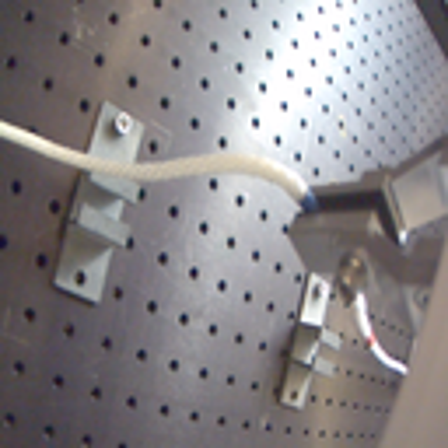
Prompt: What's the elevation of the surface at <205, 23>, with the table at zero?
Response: 0.0 centimeters

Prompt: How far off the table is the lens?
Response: 21.5 centimeters

